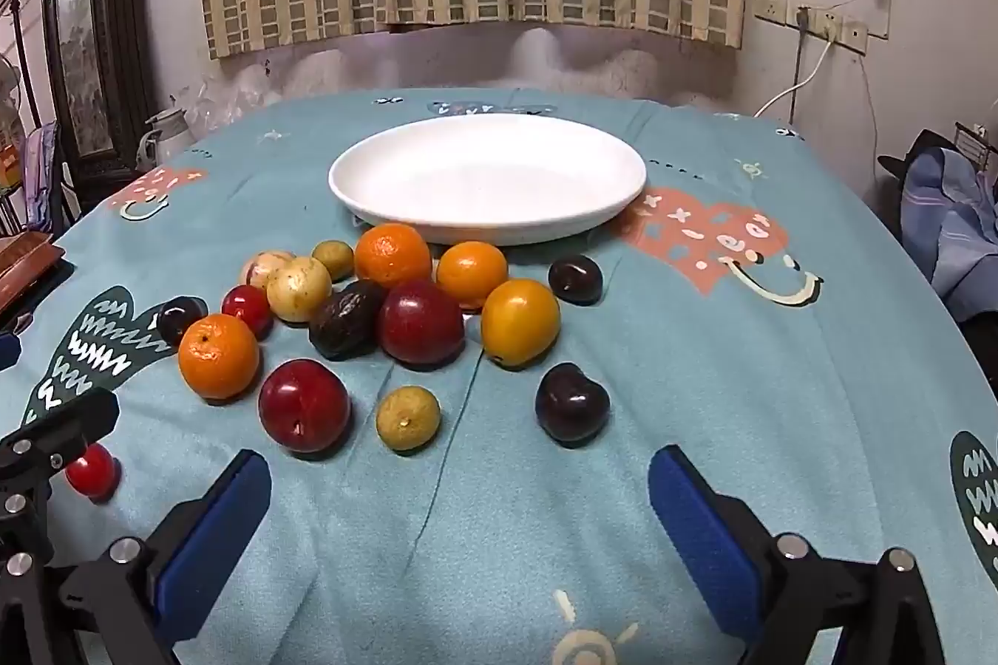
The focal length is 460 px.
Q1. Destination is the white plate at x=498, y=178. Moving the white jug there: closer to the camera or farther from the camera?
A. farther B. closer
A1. B

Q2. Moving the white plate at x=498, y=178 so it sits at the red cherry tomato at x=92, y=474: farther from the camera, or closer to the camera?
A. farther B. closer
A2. B

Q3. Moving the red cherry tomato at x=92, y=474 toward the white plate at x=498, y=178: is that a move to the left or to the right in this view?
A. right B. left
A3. A

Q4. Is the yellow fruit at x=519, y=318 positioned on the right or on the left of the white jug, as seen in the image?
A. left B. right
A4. B

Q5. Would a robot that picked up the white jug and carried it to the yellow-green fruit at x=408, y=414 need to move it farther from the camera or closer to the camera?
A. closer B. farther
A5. A

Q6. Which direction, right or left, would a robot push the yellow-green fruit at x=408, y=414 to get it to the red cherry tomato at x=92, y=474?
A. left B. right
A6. A

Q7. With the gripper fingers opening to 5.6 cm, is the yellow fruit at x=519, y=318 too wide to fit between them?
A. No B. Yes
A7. A

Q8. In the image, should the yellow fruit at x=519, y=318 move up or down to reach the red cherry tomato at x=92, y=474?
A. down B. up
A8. A

